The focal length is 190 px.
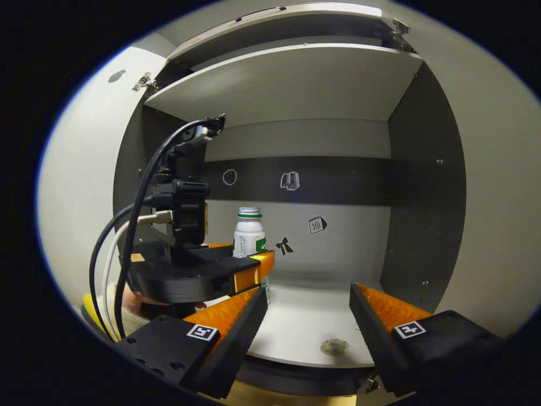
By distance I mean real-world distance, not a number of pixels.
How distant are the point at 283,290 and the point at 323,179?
11.12 inches

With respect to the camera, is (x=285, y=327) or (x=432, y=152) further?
(x=285, y=327)

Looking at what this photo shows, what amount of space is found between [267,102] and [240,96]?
5.9cm

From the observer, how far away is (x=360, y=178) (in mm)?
338

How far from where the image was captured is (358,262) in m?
0.34

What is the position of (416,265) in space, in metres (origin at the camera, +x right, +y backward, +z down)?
(0.185, -0.163, 0.093)

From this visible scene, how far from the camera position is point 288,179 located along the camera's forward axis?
0.40m

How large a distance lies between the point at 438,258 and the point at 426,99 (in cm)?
21.5

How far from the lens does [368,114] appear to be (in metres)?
0.30

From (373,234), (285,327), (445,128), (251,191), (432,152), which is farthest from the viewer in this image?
(251,191)

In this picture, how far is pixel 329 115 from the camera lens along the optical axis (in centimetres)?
34.8

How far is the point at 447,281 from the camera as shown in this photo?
0.09 meters

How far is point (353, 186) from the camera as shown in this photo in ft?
1.13

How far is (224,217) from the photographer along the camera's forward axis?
1.499ft

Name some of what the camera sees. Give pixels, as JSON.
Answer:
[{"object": "small round disc", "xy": [333, 345]}, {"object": "sleeve", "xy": [132, 316]}]

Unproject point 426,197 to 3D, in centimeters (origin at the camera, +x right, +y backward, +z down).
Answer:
(18.8, -15.9, -1.0)

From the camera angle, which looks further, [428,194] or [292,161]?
[292,161]

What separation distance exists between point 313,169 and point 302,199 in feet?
0.26
